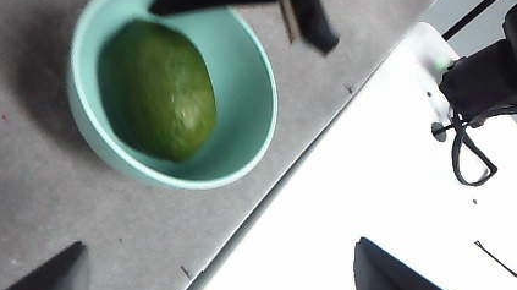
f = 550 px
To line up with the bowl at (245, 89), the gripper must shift right.
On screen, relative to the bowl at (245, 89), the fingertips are lower.
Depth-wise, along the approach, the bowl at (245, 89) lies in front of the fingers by 9.2 in.
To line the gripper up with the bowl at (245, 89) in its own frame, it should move 0.5 in to the right and 1.3 in down.
